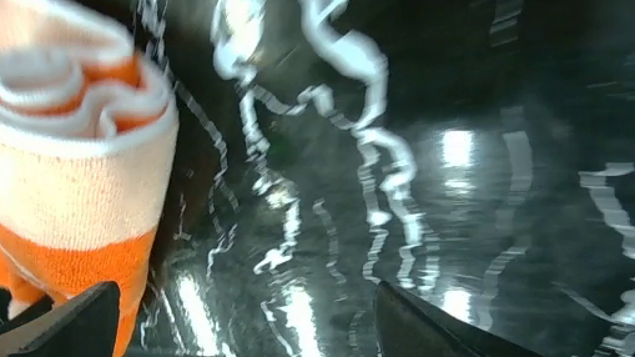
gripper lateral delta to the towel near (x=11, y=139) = left 7.9 centimetres
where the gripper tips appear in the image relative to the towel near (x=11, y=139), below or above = below
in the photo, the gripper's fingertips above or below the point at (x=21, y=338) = above
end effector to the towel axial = 4.9 centimetres
